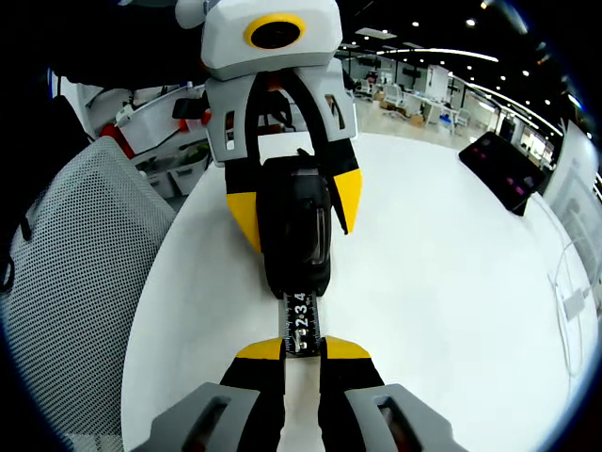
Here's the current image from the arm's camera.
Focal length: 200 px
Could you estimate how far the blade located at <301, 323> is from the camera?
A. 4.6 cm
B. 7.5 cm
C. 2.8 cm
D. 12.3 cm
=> D.
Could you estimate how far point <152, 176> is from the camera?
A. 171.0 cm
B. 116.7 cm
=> B.
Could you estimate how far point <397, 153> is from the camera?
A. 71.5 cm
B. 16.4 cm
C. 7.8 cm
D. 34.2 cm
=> D.
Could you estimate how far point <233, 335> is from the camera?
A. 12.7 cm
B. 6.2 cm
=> A.
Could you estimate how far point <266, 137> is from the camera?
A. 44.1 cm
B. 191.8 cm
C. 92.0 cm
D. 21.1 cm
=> A.
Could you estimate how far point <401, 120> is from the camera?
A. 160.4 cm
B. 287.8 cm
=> B.
